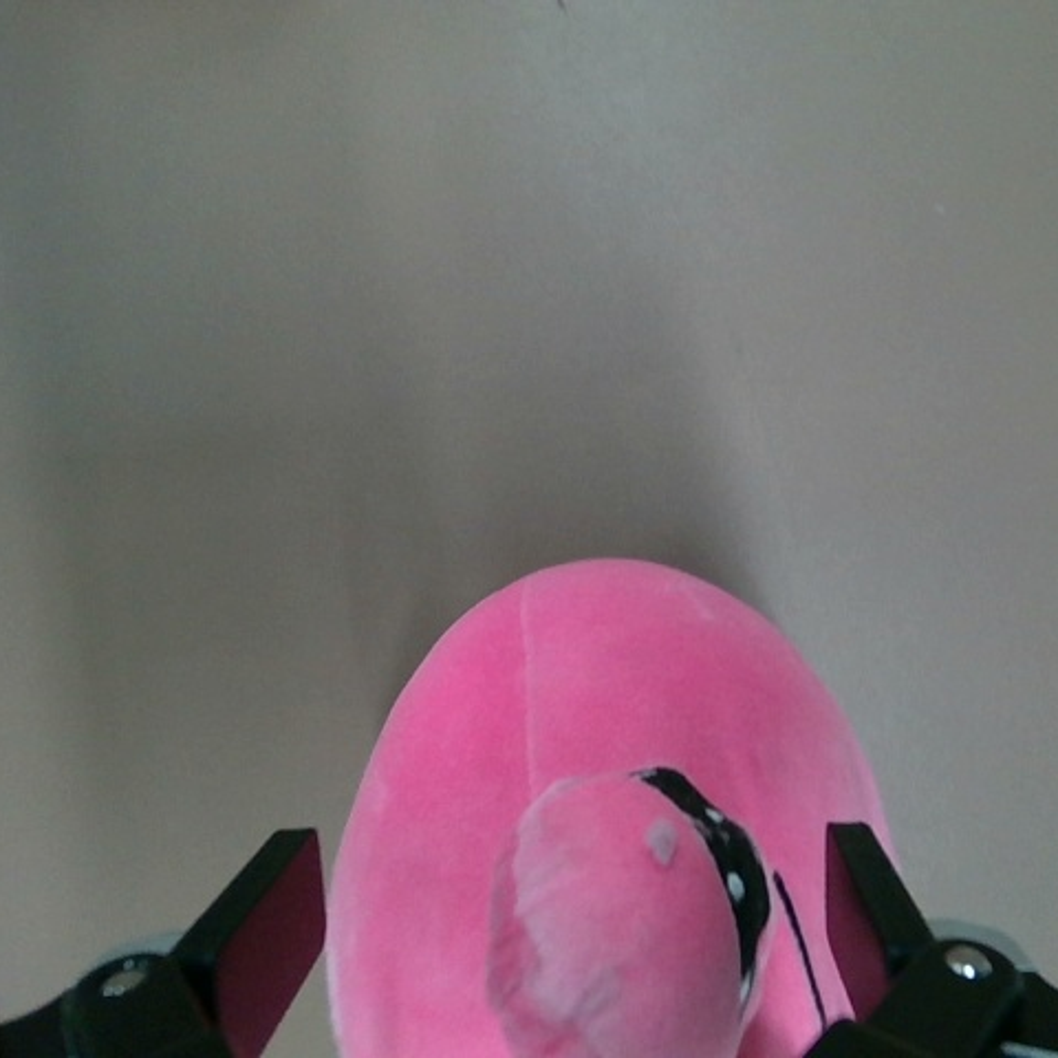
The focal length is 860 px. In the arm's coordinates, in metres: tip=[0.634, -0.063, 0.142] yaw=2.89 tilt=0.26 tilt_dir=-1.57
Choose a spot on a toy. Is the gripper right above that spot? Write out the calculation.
Toy: at (534, 904)
Going straight down, the gripper lands at: (583, 826)
Error right in the picture: about -0.009 m
Error up in the picture: about -0.014 m
Picture right, in the arm's axes = (cos(yaw), sin(yaw)) = (cos(2.89), sin(2.89)) = (-0.969, 0.249)
Picture up, in the arm's axes = (-sin(yaw), cos(yaw)) = (-0.249, -0.969)
Move = error right * picture right + error up * picture up = -0.009 * (-0.969, 0.249) + (-0.014) * (-0.249, -0.969) = (0.012, 0.011) m
Target = tip + move = (0.634, -0.063) + (0.012, 0.011) = (0.646, -0.052) m
Distance to move = sqrt(0.012^2 + 0.011^2) = 0.016 m
Lined up (within 0.02 m)? 0.016 < 0.02, so yes
